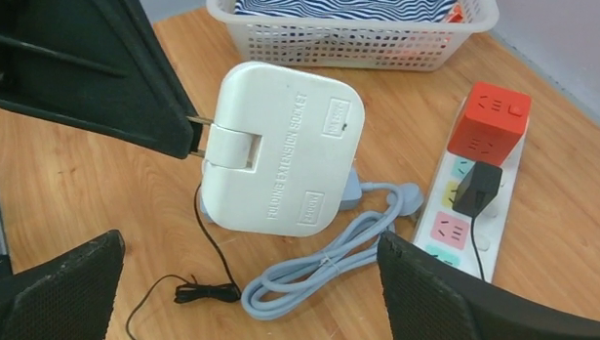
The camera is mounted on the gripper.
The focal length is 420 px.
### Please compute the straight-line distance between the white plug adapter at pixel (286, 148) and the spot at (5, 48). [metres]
roughly 0.107 metres

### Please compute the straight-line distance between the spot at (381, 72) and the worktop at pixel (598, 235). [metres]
roughly 0.321 metres

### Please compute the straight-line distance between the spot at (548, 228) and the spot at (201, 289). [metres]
roughly 0.382 metres

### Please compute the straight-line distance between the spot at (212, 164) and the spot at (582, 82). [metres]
roughly 0.621 metres

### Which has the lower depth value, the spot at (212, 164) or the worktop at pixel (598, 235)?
Should be the spot at (212, 164).

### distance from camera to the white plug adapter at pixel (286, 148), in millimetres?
Approximately 156 millimetres.

